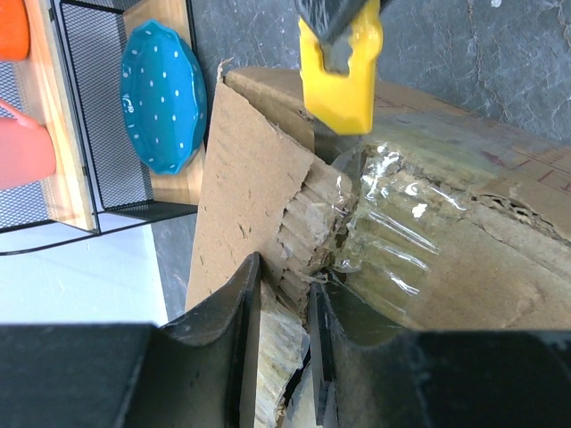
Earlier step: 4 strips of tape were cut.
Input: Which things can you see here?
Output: A torn cardboard box, clear tape, a yellow and black tool, a plate, a shelf, orange-red items and black gripper fingers.
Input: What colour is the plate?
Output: Blue.
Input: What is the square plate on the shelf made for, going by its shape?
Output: The plate on the shelf is round, not square.
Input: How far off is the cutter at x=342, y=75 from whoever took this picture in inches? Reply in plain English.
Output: Roughly 3.9 inches.
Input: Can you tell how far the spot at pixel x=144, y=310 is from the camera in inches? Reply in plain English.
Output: It's 26.4 inches away.
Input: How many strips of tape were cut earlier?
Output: 4 strips.
